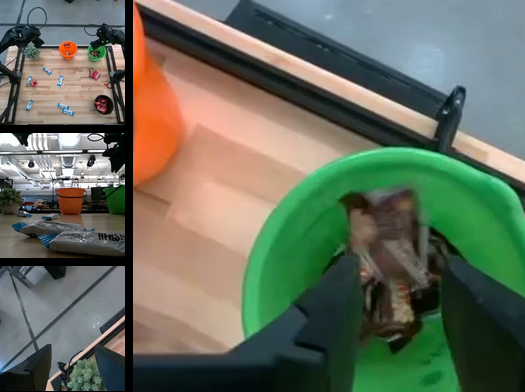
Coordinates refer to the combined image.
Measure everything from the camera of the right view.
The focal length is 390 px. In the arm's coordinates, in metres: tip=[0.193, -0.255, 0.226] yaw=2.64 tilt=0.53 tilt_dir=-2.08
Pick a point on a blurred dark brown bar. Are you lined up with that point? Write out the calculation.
Blurred dark brown bar: at (387, 231)
Going straight down, the gripper lands at: (385, 276)
Gap right in the image ≈ 0.001 m
Gap up in the image ≈ 0.032 m
Image right, in the arm's axes = (cos(yaw), sin(yaw)) = (cos(2.64), sin(2.64)) = (-0.877, 0.481)
Image up, in the arm's axes = (-sin(yaw), cos(yaw)) = (-0.481, -0.877)
Move = gap right · image right + gap up · image up = 0.001 · (-0.877, 0.481) + 0.032 · (-0.481, -0.877) = (-0.016, -0.028) m
New position = tip + move = (0.193, -0.255) + (-0.016, -0.028) = (0.177, -0.283) m
Distance to move = √((-0.016)² + (-0.028)²) = 0.032 m
Lined up (within 0.02 m)? 0.032 ≥ 0.02, so no
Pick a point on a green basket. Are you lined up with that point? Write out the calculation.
Green basket: at (280, 247)
Going straight down, the gripper lands at: (385, 276)
Gap right in the image ≈ -0.062 m
Gap up in the image ≈ 0.016 m
Image right, in the arm's axes = (cos(yaw), sin(yaw)) = (cos(2.64), sin(2.64)) = (-0.877, 0.481)
Image up, in the arm's axes = (-sin(yaw), cos(yaw)) = (-0.481, -0.877)
Move = gap right · image right + gap up · image up = -0.062 · (-0.877, 0.481) + 0.016 · (-0.481, -0.877) = (0.047, -0.044) m
New position = tip + move = (0.193, -0.255) + (0.047, -0.044) = (0.240, -0.299) m
Distance to move = √(0.047² + (-0.044)²) = 0.064 m
Lined up (within 0.02 m)? 0.064 ≥ 0.02, so no
